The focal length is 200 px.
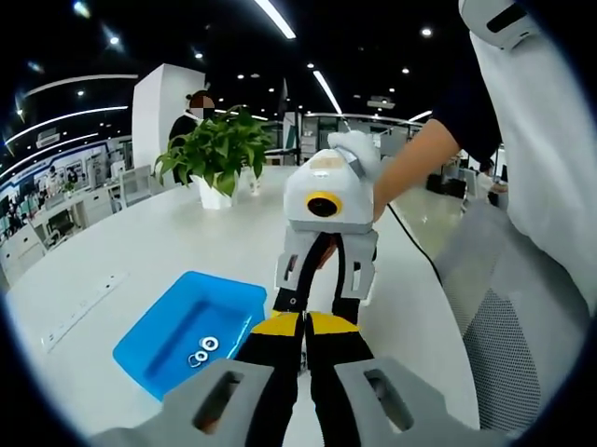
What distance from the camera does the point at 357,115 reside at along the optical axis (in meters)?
5.154

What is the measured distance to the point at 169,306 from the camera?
185 mm

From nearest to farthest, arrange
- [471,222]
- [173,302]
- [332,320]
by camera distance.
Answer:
[332,320], [173,302], [471,222]

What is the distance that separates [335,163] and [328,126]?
20.110 feet

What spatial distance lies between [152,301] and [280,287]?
0.233m

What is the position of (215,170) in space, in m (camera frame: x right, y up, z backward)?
(-0.252, 0.153, -0.514)

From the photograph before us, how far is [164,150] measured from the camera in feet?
7.472

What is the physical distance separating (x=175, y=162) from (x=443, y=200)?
204.85 inches

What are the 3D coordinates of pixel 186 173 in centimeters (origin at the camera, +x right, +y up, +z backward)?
(-36.8, 15.9, -53.1)

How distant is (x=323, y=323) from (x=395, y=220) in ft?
1.736

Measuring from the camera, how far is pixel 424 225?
2640mm

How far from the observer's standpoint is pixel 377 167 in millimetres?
148

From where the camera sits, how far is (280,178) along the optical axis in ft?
3.763

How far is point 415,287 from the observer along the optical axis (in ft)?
0.905

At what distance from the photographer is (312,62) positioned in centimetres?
290.1

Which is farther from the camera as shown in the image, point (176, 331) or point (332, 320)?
point (176, 331)

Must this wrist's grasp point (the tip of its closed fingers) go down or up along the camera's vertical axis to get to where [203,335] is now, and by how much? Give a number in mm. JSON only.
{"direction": "down", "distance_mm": 79}

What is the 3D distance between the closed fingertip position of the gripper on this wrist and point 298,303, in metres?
0.046

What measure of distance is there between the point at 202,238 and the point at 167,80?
3.253 meters

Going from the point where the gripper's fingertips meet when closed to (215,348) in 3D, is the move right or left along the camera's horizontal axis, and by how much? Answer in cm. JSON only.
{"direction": "left", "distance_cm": 10.1}

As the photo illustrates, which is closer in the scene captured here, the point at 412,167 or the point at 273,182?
the point at 412,167

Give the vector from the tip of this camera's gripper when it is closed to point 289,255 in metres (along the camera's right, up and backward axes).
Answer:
(-0.016, 0.029, -0.069)

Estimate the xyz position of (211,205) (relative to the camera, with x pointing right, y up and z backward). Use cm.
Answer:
(-31.2, 6.4, -62.1)

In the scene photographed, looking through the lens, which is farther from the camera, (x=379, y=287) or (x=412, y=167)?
(x=379, y=287)

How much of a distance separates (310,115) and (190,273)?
6134 mm

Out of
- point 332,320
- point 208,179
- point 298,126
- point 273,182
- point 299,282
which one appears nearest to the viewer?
point 332,320

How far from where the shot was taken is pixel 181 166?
508 millimetres
